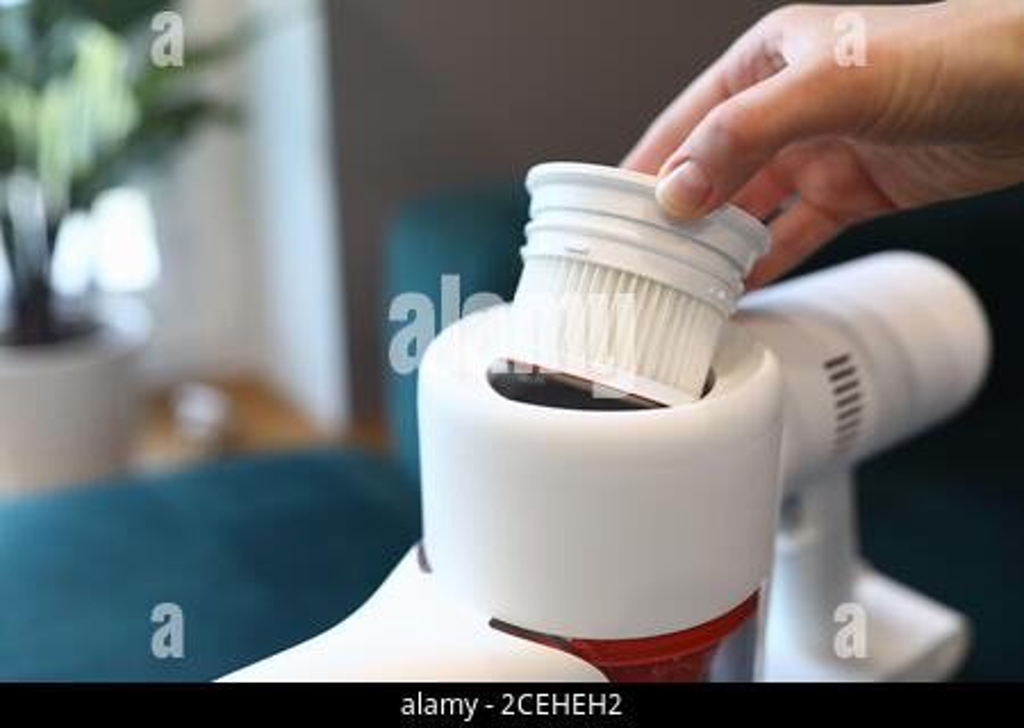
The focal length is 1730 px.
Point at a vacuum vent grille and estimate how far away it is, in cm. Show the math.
Pixel: (845, 401)
Edges: (843, 356), (849, 449)
Apparent size = √((849 − 843)² + (449 − 356)²) = 93 px
Physical size ≈ 3.4 cm
Depth = focal length × physical size ÷ apparent size = 1730 × 3.4 ÷ 93 = 63.2 cm
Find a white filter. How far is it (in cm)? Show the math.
Pixel: (626, 283)
Edges: (531, 224), (717, 340)
Apparent size = √((717 − 531)² + (340 − 224)²) = 219 px
Physical size ≈ 6.4 cm
Depth = focal length × physical size ÷ apparent size = 1730 × 6.4 ÷ 219 = 50.6 cm
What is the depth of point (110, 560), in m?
0.76
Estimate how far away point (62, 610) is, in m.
0.70
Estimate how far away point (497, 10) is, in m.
0.61
